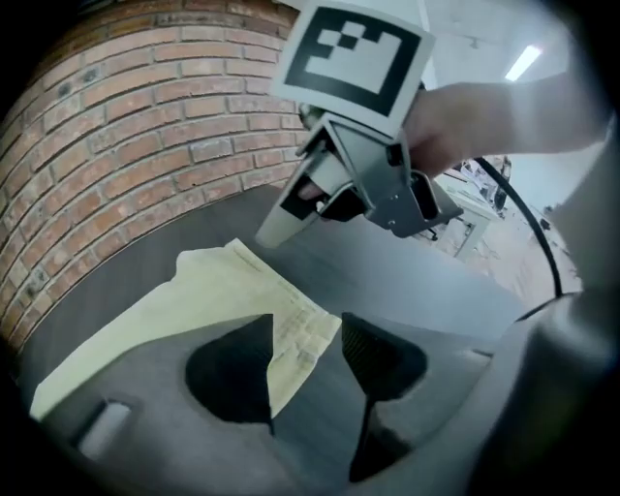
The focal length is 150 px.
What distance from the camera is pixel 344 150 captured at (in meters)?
0.077

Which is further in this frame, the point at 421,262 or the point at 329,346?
the point at 421,262

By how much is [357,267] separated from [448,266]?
154 millimetres

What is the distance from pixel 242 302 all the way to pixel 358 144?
174 millimetres

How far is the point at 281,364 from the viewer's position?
0.102 metres

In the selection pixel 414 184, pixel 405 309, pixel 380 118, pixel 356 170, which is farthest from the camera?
pixel 405 309

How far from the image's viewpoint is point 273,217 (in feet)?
0.423

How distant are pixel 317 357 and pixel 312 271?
9.9cm

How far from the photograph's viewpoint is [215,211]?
0.331 metres

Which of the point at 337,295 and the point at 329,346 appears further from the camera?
the point at 337,295

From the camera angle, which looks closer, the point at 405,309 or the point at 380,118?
the point at 380,118

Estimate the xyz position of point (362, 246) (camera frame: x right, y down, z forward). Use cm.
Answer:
(8.0, 0.3, 22.2)

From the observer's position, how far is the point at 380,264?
0.626 feet

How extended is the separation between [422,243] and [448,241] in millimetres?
1865

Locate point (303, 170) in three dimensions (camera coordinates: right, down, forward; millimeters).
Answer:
(-6, -55, 103)

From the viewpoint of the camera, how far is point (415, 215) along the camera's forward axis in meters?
0.112

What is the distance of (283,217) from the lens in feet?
0.416

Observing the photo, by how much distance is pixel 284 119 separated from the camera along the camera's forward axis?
1.373ft

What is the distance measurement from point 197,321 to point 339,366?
0.489ft

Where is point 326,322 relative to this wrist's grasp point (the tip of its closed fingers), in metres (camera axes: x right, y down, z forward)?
(0.007, 0.023, 0.023)

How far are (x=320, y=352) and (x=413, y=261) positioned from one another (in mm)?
181

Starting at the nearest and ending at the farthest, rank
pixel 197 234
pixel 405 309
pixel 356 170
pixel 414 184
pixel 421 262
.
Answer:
1. pixel 356 170
2. pixel 414 184
3. pixel 405 309
4. pixel 421 262
5. pixel 197 234

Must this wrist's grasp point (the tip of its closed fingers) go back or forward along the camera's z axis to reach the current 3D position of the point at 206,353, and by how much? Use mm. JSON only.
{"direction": "back", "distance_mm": 76}

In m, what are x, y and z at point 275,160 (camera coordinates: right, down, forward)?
(-0.126, -0.300, 0.476)

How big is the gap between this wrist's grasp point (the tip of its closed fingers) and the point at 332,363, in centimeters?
4.9

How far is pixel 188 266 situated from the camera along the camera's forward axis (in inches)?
7.15

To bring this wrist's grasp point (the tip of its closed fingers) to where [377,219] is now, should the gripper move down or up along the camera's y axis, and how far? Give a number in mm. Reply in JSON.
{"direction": "up", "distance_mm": 75}
